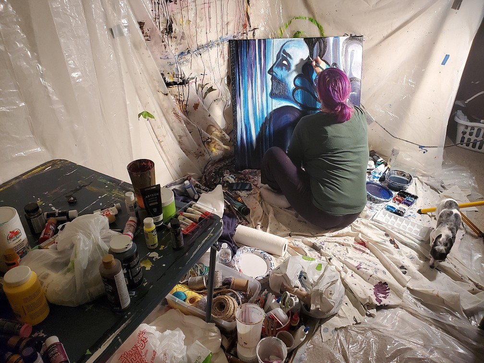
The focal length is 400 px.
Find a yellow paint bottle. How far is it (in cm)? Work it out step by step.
Location: (25, 295)
Edge pixels: (13, 267), (38, 323)
Size in pixels = √((38 - 13)² + (323 - 267)²) = 61 px
Actual size ≈ 14.9 cm
Depth = focal length × actual size / size in pixels = 400 × 14.9 / 61 = 97.7 cm
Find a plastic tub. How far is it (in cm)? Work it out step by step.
Location: (202, 313)
Edge pixels: (173, 308), (259, 283)
Size in pixels = √((259 - 173)² + (308 - 283)²) = 90 px
Actual size ≈ 38.6 cm
Depth = focal length × actual size / size in pixels = 400 × 38.6 / 90 = 171.6 cm
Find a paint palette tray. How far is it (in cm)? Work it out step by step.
Location: (403, 225)
Edge pixels: (375, 214), (429, 235)
Size in pixels = √((429 - 375)² + (235 - 214)²) = 58 px
Actual size ≈ 35.1 cm
Depth = focal length × actual size / size in pixels = 400 × 35.1 / 58 = 242.1 cm
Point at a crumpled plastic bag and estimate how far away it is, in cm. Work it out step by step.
Location: (73, 261)
Edge pixels: (50, 301), (101, 215)
Size in pixels = √((101 - 50)² + (301 - 215)²) = 100 px
Actual size ≈ 27.2 cm
Depth = focal length × actual size / size in pixels = 400 × 27.2 / 100 = 108.8 cm
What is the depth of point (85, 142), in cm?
174.3
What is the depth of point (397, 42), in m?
2.789
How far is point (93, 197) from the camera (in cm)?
143.1
